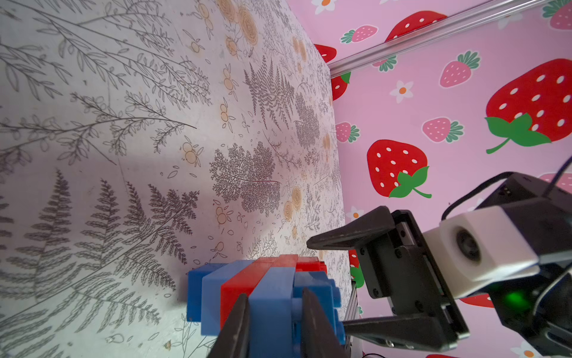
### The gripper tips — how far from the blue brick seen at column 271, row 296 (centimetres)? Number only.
1.5

